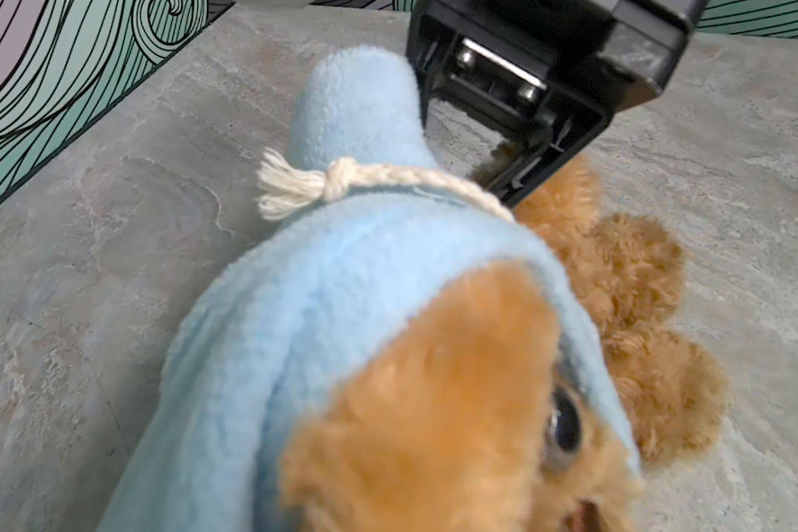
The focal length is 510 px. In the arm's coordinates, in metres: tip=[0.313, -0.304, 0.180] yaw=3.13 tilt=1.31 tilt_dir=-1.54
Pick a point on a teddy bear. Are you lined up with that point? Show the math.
Teddy bear: pixel (435, 504)
Going straight down, the gripper lands at: (377, 493)
Error right in the picture ≈ 0.012 m
Error up in the picture ≈ -0.014 m
Picture right, in the arm's axes = (cos(yaw), sin(yaw)) = (cos(3.13), sin(3.13)) = (-1.000, 0.012)
Picture up, in the arm's axes = (-sin(yaw), cos(yaw)) = (-0.012, -1.000)
Move = error right * picture right + error up * picture up = 0.012 * (-1.000, 0.012) + (-0.014) * (-0.012, -1.000) = (-0.012, 0.014) m
Target = tip + move = (0.313, -0.304) + (-0.012, 0.014) = (0.301, -0.290) m
Distance to move = sqrt((-0.012)^2 + 0.014^2) = 0.018 m
Lined up (within 0.02 m)? 0.018 < 0.02, so yes
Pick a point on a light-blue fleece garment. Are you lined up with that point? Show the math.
Light-blue fleece garment: pixel (379, 273)
Going straight down, the gripper lands at: (377, 493)
Error right in the picture ≈ 0.007 m
Error up in the picture ≈ 0.014 m
Picture right, in the arm's axes = (cos(yaw), sin(yaw)) = (cos(3.13), sin(3.13)) = (-1.000, 0.012)
Picture up, in the arm's axes = (-sin(yaw), cos(yaw)) = (-0.012, -1.000)
Move = error right * picture right + error up * picture up = 0.007 * (-1.000, 0.012) + 0.014 * (-0.012, -1.000) = (-0.007, -0.014) m
Target = tip + move = (0.313, -0.304) + (-0.007, -0.014) = (0.306, -0.318) m
Distance to move = sqrt((-0.007)^2 + (-0.014)^2) = 0.016 m
Lined up (within 0.02 m)? 0.016 < 0.02, so yes
